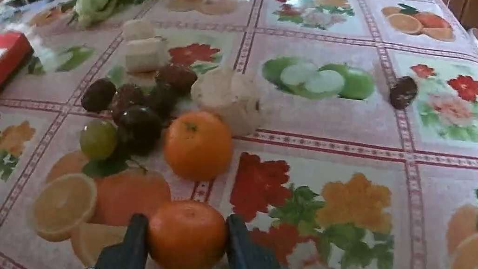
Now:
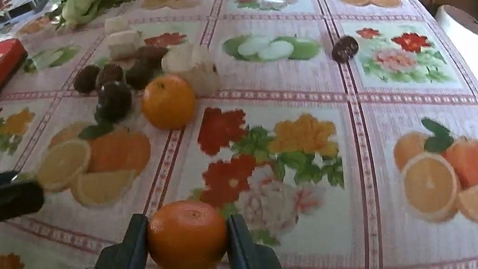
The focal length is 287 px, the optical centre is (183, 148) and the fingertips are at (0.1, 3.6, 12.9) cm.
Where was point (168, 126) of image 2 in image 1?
[195, 176]
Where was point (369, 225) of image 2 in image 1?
out of view
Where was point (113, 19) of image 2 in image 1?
[133, 21]
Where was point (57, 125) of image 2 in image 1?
[60, 150]
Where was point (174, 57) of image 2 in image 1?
[208, 86]
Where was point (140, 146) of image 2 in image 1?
[158, 197]
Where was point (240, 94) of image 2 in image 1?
[283, 139]
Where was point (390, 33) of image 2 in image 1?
[445, 73]
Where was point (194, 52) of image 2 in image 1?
[233, 83]
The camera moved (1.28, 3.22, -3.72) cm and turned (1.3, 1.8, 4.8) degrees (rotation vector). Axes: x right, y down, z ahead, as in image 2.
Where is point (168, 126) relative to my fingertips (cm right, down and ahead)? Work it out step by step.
Same point in image 1: (195, 176)
Lens distortion: small
Corrected for the turn = (195, 176) rotated by (-1.3, -1.8, -4.8) degrees = (189, 182)
Disparity in y = 182 − 126 = 56 px
Pixels from centre = 182 − 148 = 34 px
Depth = (focal length × move down − pixels from centre × move ahead) ÷ disparity = (287 × 3.22 − 34 × (-3.72)) ÷ 56 = (924.14 − (-126.48)) ÷ 56 = 1050.62 ÷ 56 = 18.8 cm
Right of the camera = (x − centre x) × depth ÷ focal length = (168 − 183) × 18.8 ÷ 287 = -1.0 cm
Down from the camera = (y − centre y) × depth ÷ focal length = (126 − 148) × 18.8 ÷ 287 = -1.4 cm
Offset = (right, down, depth) − fingertips = (-1.0, -1.4, 18.8) − (0.1, 3.6, 12.9) = (-1.1, -5.0, 5.9) cm
If I closed now, would that point be between the fingertips? no
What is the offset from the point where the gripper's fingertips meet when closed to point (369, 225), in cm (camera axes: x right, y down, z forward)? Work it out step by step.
Same point in image 1: out of view, so can't triangulate
Estimated depth ≈ 12.1 cm
Right of the camera ≈ 9.6 cm
Down from the camera ≈ 4.0 cm
Offset = (right, down, depth) − fingertips = (9.6, 4.0, 12.1) − (0.1, 3.6, 12.9) = (9.5, 0.4, -0.8) cm
If I closed now, would that point be between the fingertips? no
